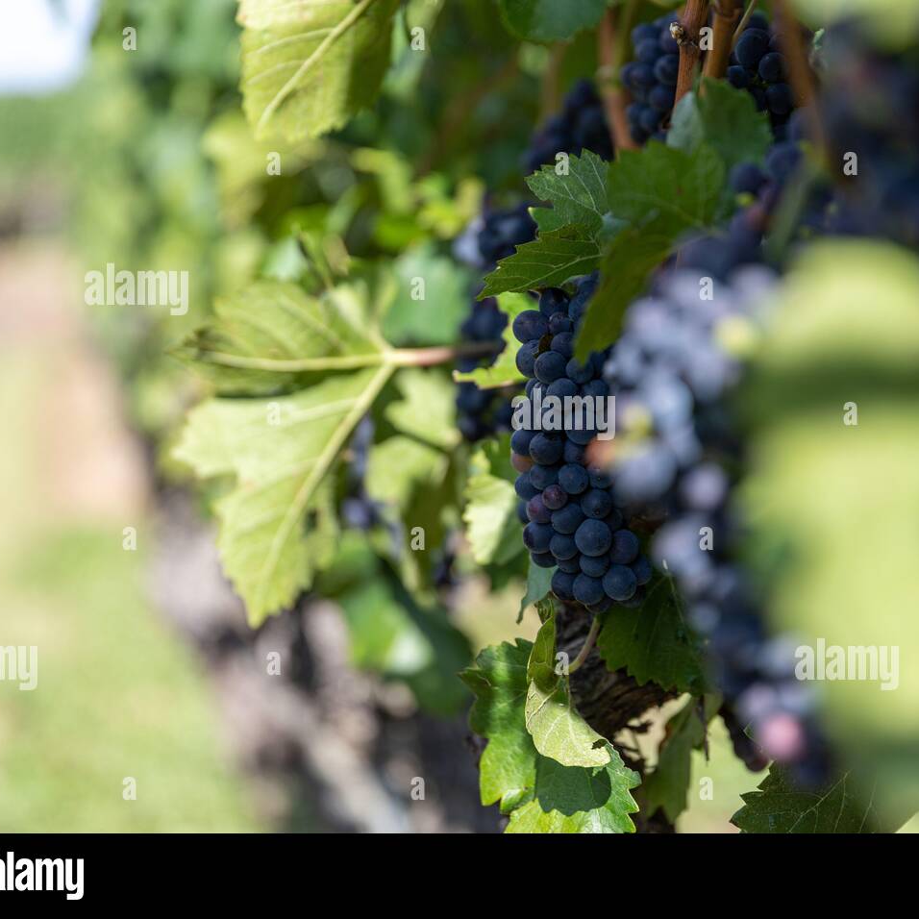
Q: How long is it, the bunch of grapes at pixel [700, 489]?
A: Maybe 6.0 inches.
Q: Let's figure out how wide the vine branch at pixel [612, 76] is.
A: About 0.3 inches, judging by the image.
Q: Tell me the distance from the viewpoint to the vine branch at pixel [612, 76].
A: Maybe 27.6 inches.
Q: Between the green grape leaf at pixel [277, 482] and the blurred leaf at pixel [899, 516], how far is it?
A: About 16.3 inches, straight-line.
